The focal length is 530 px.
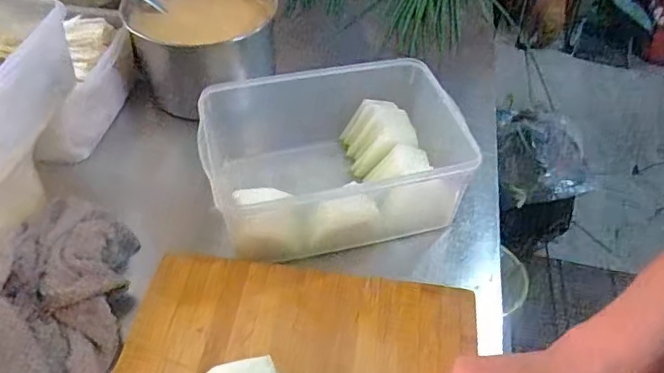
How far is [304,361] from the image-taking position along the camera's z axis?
0.460 metres

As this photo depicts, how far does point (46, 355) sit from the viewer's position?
45.9 centimetres

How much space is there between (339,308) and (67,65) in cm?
39.1

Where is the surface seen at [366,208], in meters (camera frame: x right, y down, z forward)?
(0.034, 0.023, 0.532)

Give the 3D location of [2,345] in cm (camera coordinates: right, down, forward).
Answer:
(-28.0, 13.6, 44.5)

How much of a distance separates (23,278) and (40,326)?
0.170ft

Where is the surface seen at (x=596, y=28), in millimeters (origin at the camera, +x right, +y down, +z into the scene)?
(1082, -642, 2216)

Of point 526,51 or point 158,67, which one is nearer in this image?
point 158,67

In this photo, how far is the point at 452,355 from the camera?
0.473 metres

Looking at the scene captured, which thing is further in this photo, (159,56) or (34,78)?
(159,56)

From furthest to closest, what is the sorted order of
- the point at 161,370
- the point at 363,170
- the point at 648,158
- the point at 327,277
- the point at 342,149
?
the point at 648,158, the point at 342,149, the point at 363,170, the point at 327,277, the point at 161,370

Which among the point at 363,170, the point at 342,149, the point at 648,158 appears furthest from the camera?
the point at 648,158

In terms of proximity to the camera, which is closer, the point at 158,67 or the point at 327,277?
the point at 327,277

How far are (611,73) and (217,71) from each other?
2144 mm

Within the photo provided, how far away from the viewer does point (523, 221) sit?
1336mm

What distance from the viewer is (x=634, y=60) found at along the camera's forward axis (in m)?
2.388

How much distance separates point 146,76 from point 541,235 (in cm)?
109.6

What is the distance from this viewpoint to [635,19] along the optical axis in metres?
2.299

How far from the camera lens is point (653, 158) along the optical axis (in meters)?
1.853

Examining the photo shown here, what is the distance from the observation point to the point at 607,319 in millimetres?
299

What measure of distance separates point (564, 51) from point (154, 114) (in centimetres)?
186.8

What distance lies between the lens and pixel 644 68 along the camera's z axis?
2.312 meters

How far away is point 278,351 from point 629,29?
239.6 cm
